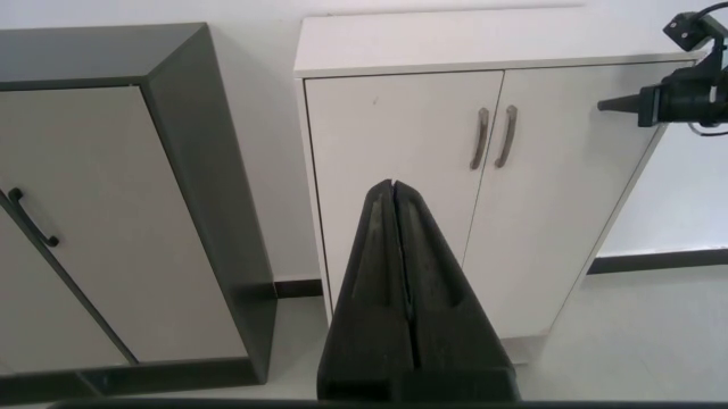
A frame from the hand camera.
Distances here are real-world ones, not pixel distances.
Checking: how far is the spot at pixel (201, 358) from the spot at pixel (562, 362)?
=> 85.1 centimeters
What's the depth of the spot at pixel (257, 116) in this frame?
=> 73.0 centimeters
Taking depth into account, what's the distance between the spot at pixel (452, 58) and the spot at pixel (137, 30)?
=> 49.7 centimeters
